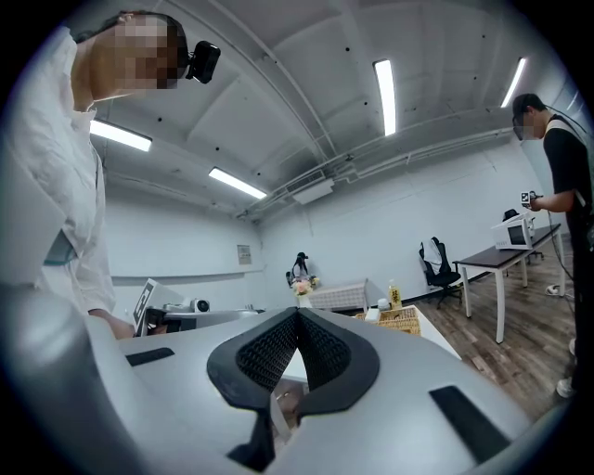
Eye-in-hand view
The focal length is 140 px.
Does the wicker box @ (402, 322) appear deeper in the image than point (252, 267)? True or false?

false

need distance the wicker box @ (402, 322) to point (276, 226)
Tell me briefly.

Around 3.82 m, point to point.

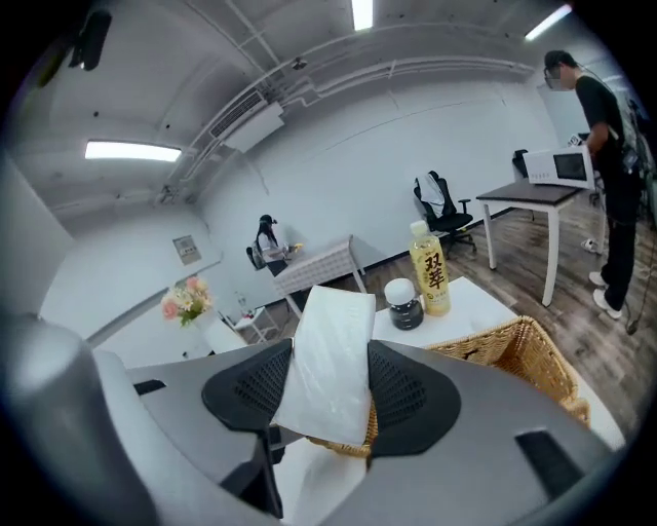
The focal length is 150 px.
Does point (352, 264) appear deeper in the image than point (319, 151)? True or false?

false

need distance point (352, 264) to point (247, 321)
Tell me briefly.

Around 1.51 m, point to point.

